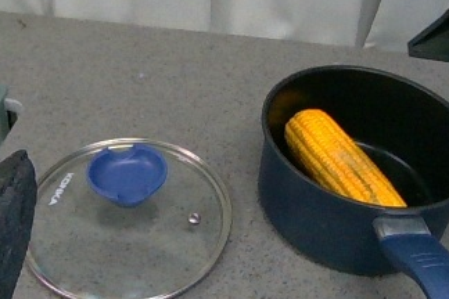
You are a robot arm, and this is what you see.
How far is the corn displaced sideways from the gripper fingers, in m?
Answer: 0.089 to the right
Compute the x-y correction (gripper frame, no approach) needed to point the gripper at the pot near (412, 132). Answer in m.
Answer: 0.173 to the right / 0.230 down
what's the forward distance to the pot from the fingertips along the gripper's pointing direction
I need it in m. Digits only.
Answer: 0.325
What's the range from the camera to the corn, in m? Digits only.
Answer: 0.434
